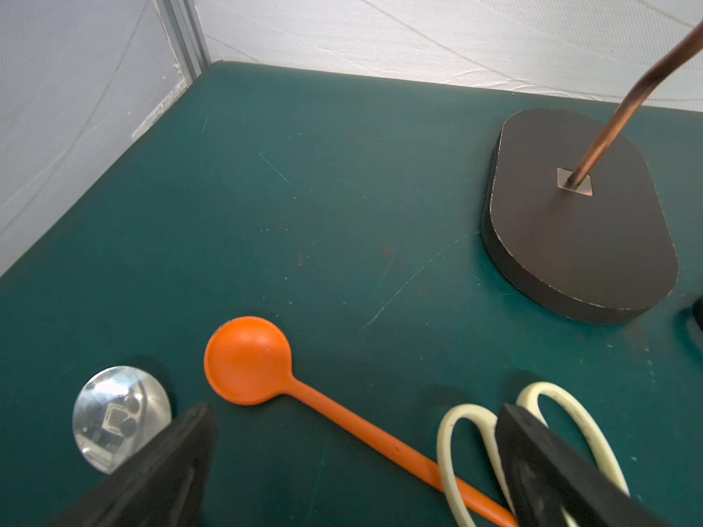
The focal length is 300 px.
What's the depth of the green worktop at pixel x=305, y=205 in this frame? around 9 in
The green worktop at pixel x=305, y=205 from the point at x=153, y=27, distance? around 13 in
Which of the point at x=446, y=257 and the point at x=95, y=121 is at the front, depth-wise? the point at x=446, y=257
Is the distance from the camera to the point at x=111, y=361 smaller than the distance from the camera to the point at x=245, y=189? yes
